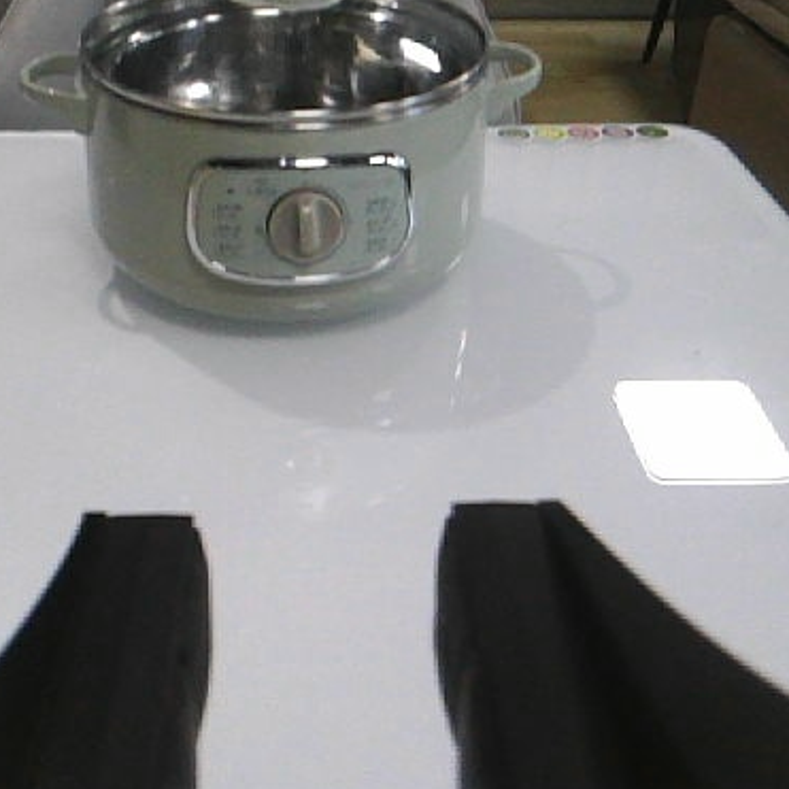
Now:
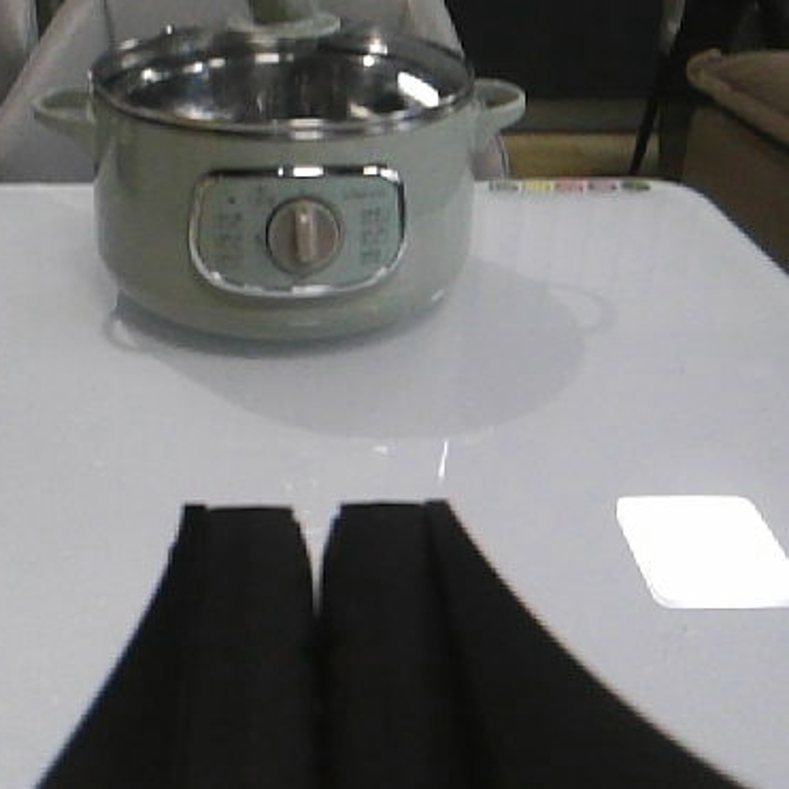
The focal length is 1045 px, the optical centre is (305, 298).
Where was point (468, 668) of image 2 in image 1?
on the gripper
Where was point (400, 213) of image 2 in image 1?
[408, 200]
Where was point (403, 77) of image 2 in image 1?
[412, 45]
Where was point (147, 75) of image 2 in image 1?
[137, 37]
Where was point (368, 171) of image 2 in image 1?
[375, 160]
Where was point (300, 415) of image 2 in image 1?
[303, 408]
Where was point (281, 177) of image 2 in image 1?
[283, 168]
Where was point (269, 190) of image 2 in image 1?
[270, 181]
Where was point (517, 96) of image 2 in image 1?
[534, 63]
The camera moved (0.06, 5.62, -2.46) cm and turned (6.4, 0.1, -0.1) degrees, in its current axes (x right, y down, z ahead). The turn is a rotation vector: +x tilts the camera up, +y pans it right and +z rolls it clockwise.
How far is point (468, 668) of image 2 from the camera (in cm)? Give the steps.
Match in image 1: it moves with the camera, so can't triangulate
Depth ~ 9.4 cm
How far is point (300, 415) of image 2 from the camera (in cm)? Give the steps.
Match in image 1: (303, 408)
Lens distortion: small
Without the rotation = (303, 408) rotated by (-6.4, -0.1, 0.1) degrees = (301, 528)
Parallax in y = 528 - 415 = 113 px
Pixels from centre = 528 - 298 = 230 px
Depth = (focal length * move down - pixels from centre * move ahead) / parallax = (1045 * 5.62 - 230 * (-2.46)) / 113 = (5872.9 - (-565.8)) / 113 = 6438.7 / 113 = 57.0 cm
